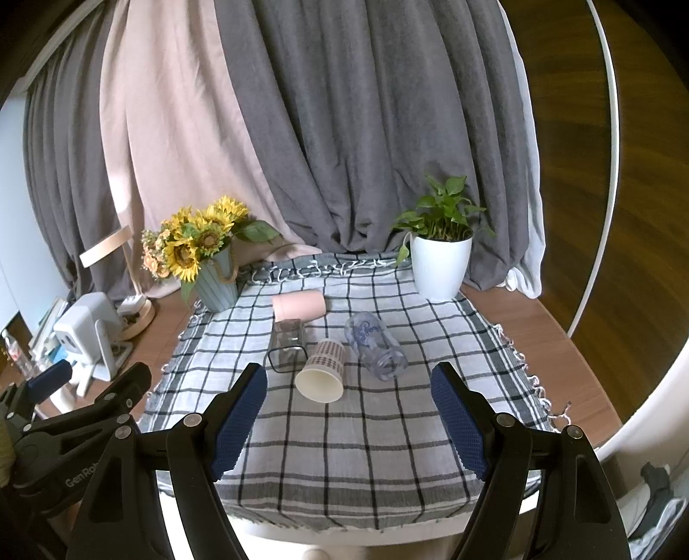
<question>does the surface at [429, 306] sit closer to the lens than the surface at [361, 403] does
Return a boolean.</question>
<answer>False</answer>
<question>What's the camera depth reading for the surface at [485, 104]?</question>
<answer>That's 14.5 in.</answer>
<question>depth of the surface at [448, 219]</question>
<answer>20.4 in or so.</answer>
